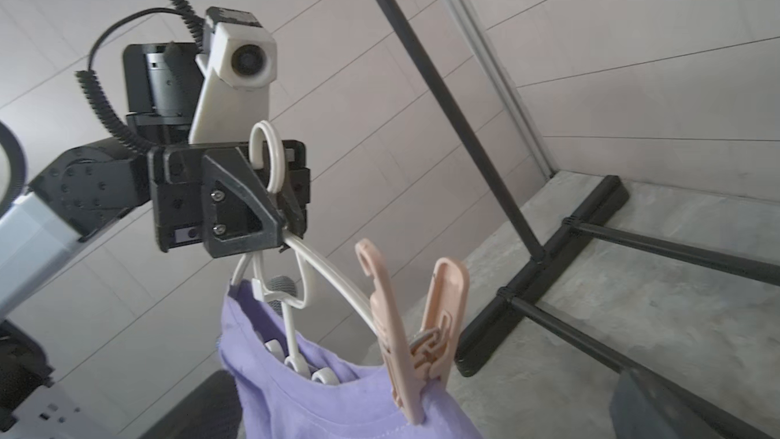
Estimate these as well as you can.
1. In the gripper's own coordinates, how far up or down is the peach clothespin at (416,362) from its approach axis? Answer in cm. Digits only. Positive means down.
4
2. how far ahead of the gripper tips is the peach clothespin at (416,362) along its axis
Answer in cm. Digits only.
3
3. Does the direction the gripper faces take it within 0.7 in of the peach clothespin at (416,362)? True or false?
false
